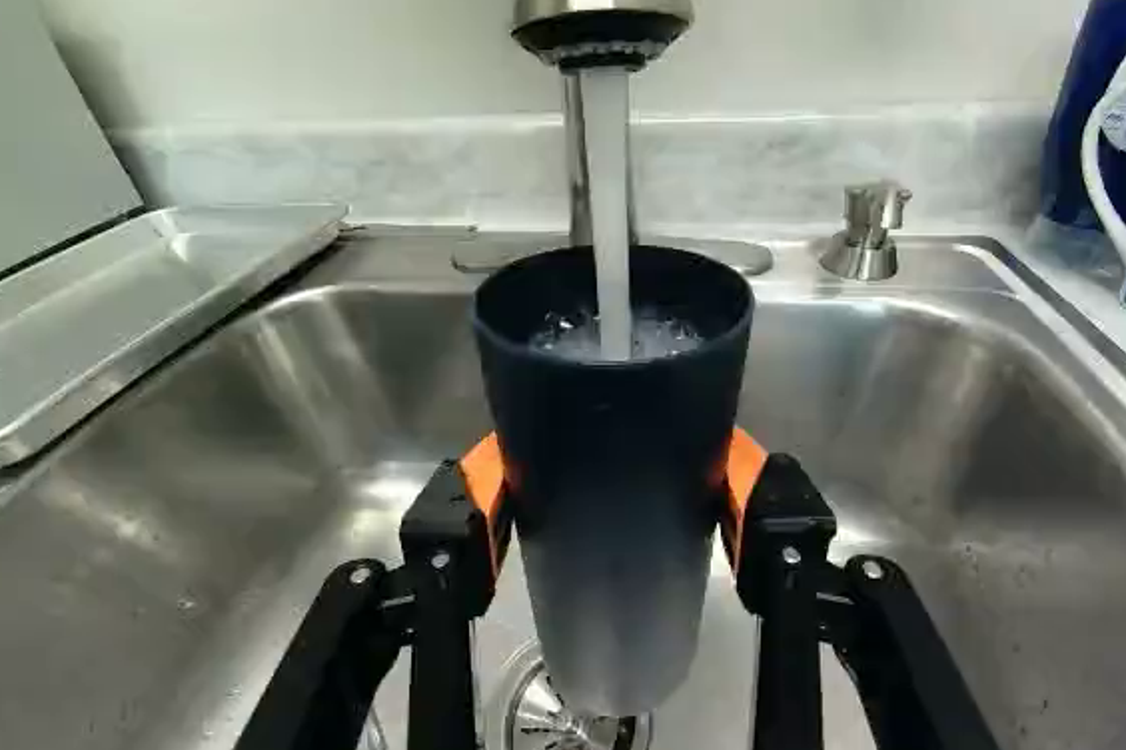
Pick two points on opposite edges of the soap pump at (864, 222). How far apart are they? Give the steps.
Physical size ≈ 6.7 cm
Edges: (855, 280), (872, 182)
Size in the image = √((872 − 855)² + (280 − 182)²) = 99 px
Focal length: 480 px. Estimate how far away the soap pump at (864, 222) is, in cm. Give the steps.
Depth = focal length × physical size / size in the image = 480 × 6.7 / 99 = 32.5 cm
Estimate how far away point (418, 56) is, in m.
0.416
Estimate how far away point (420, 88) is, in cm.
43.1
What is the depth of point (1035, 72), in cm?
36.1
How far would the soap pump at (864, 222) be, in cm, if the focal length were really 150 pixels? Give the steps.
Depth = focal length × physical size / size in the image = 150 × 6.7 / 99 = 10.2 cm
